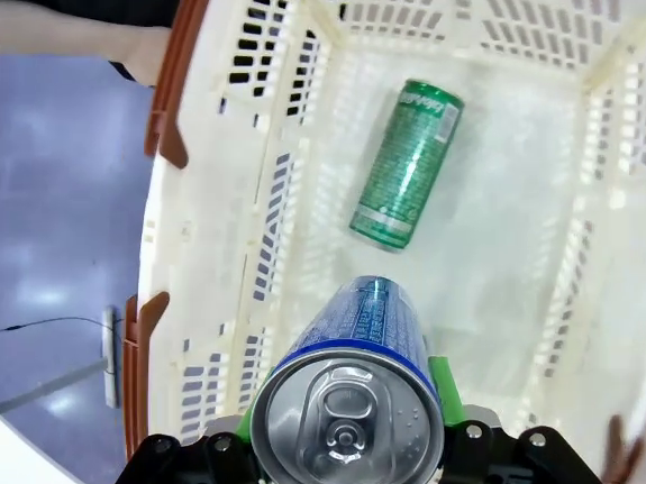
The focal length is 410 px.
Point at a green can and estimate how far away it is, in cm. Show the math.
Location: (407, 163)
Opposite edges: (377, 153), (436, 176)
Size in the image = sqrt((436 - 377)^2 + (176 - 153)^2) = 63 px
Physical size: about 4.8 cm
Distance = focal length * physical size / size in the image = 410 * 4.8 / 63 = 31.2 cm
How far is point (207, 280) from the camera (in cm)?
24.0
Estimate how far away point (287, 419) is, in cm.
10.7
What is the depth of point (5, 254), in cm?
165.7
